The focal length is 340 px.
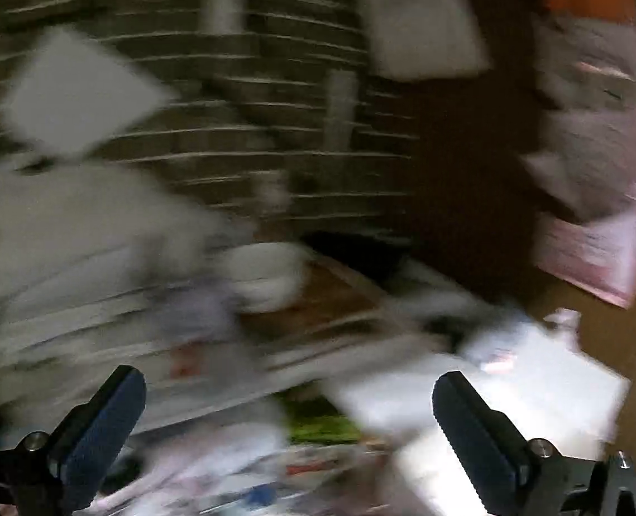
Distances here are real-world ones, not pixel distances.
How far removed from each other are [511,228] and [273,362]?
1.569ft

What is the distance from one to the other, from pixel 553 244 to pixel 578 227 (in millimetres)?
72

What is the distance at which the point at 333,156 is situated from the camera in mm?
724

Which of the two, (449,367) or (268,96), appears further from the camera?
(268,96)

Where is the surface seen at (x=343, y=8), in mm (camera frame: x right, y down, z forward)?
(70, -545, 603)

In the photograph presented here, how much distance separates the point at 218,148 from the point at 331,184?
10.25 inches

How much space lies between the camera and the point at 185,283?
1.388 feet

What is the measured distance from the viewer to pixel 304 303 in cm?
44.6

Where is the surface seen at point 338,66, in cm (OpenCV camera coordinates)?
(5.2, -41.0, 65.3)

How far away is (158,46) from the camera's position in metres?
0.476

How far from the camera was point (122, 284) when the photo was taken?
1.117 ft

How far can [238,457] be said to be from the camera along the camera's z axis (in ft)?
1.218

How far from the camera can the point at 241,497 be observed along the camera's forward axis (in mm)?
318

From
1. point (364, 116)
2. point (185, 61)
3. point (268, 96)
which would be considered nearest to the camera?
point (185, 61)

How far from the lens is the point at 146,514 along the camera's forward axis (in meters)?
0.269

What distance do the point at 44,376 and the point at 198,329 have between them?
0.215 meters

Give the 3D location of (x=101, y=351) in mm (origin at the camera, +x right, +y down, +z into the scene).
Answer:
(-250, 108, 332)

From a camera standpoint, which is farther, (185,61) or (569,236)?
(185,61)

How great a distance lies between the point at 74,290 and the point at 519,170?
702mm

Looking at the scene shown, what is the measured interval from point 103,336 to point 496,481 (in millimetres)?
421

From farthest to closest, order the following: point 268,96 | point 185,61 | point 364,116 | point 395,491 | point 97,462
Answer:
1. point 364,116
2. point 268,96
3. point 185,61
4. point 395,491
5. point 97,462

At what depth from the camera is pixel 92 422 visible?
67 mm

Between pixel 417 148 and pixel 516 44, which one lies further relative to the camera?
pixel 417 148
